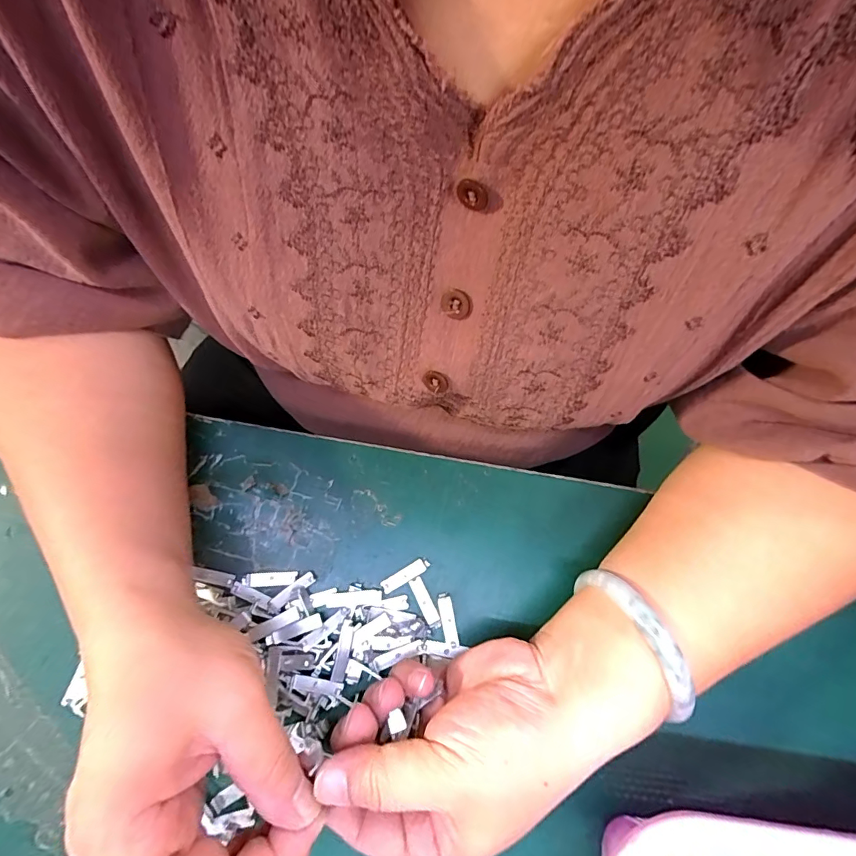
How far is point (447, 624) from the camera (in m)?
0.247
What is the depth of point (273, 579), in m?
0.252
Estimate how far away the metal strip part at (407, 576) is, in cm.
25.6
